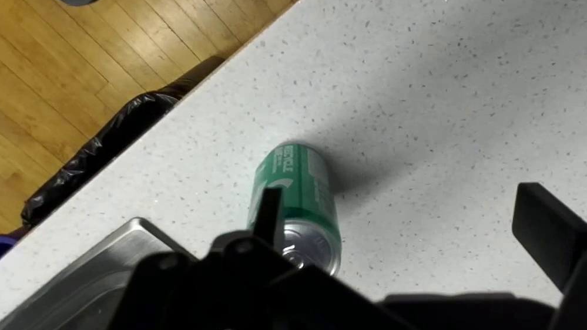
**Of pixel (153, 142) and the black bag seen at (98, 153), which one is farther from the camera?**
black bag seen at (98, 153)

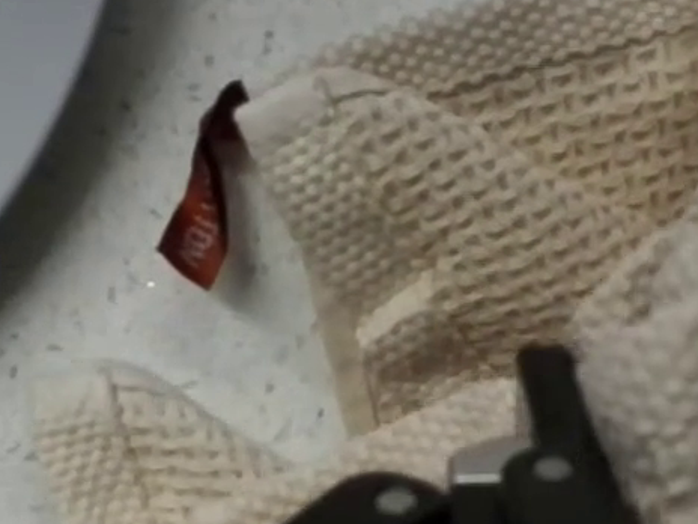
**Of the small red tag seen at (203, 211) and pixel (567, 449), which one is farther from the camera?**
small red tag seen at (203, 211)

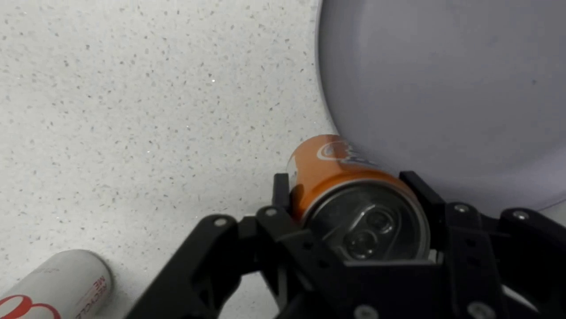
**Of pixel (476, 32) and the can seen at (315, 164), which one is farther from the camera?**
pixel (476, 32)

